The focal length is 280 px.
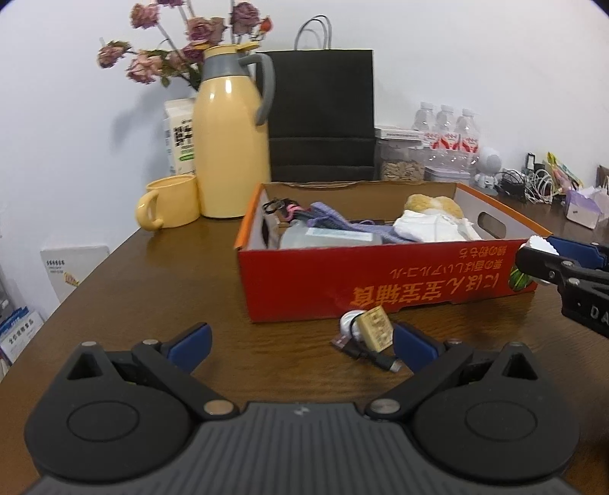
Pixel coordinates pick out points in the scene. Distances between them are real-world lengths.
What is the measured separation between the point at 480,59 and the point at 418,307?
77.4 cm

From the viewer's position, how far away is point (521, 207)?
1.848ft

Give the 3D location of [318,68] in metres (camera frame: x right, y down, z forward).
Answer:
(0.032, -0.388, 0.502)

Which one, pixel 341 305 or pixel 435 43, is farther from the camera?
pixel 435 43

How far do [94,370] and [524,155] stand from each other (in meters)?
1.035

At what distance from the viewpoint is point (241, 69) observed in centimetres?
40.2

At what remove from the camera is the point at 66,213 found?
73.1 centimetres

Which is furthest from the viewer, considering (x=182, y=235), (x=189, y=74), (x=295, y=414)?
(x=189, y=74)

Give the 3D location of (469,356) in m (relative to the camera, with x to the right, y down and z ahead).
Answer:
(0.056, 0.034, 0.079)

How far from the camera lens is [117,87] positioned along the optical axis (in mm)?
574

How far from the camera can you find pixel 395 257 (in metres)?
0.210

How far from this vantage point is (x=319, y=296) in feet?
0.736

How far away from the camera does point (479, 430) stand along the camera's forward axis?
0.142ft

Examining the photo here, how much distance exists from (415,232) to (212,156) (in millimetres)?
341

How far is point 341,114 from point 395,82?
218mm

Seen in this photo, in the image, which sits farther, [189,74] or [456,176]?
[456,176]

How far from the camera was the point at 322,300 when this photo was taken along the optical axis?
0.227 metres

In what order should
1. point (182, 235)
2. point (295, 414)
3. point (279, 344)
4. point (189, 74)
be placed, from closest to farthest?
point (295, 414), point (279, 344), point (182, 235), point (189, 74)

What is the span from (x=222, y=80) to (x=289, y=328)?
0.407 metres

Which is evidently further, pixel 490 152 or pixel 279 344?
pixel 490 152

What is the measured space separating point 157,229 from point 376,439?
1.605 feet

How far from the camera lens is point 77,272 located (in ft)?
2.702

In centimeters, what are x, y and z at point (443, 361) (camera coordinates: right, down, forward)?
(4.5, 3.4, 7.8)
